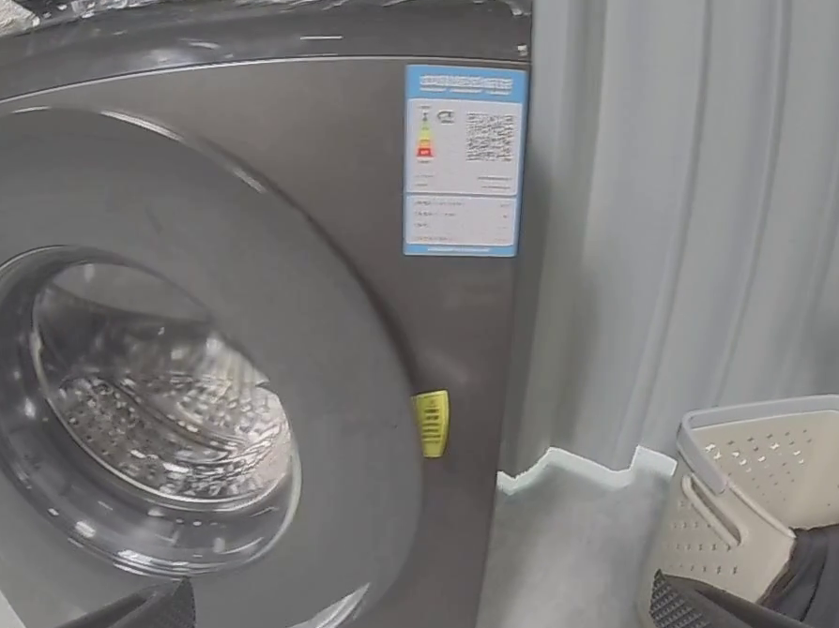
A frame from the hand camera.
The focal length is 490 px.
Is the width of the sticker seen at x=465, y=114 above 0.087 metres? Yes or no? No.
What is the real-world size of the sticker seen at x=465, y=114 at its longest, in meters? 0.107 metres.
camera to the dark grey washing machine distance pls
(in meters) 0.224 metres.
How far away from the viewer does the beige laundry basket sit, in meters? 0.640 metres.
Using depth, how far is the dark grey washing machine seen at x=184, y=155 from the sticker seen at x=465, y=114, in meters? 0.150 metres.
